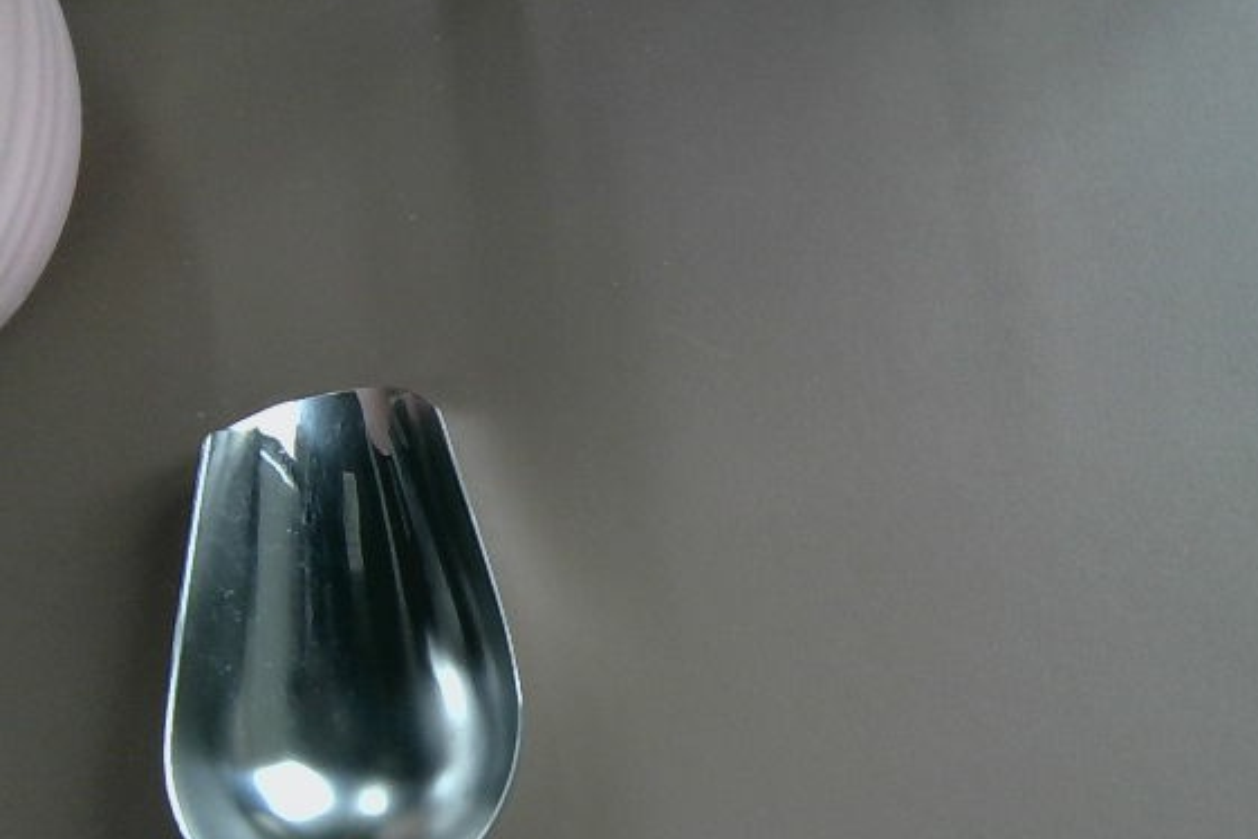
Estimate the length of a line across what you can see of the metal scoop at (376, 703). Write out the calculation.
Real size ≈ 9.7 cm
Edges: (167, 703), (521, 703)
Size in pixels = 521 − 167 = 354 px
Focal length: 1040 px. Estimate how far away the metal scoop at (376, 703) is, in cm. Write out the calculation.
Distance from the camera = focal length × real size ÷ size in pixels = 1040 × 9.7 ÷ 354 = 28.5 cm
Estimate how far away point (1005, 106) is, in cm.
32.0
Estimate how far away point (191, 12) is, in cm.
32.3
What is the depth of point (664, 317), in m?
0.320
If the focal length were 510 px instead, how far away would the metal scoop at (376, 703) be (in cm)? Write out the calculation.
Distance from the camera = focal length × real size ÷ size in pixels = 510 × 9.7 ÷ 354 = 14.0 cm
